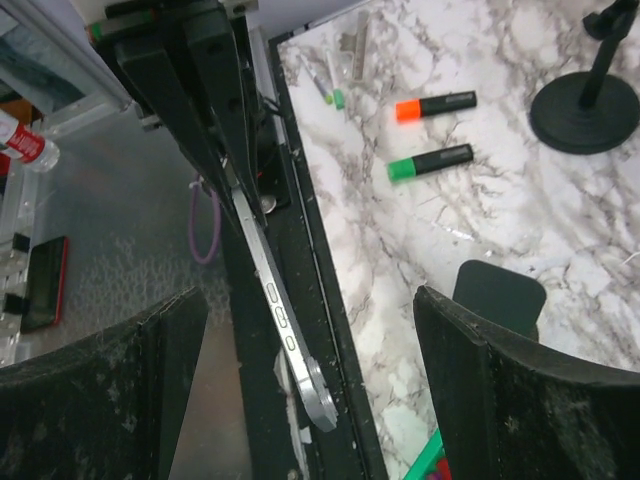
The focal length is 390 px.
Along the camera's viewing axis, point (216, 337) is 51.0 centimetres out.
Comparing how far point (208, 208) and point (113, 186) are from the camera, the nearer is point (208, 208).
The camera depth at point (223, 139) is 21.7 centimetres.
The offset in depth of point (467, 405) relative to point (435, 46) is -48.3 centimetres.
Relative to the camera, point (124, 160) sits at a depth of 70.6 centimetres.
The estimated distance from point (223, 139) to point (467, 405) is 18.0 centimetres.
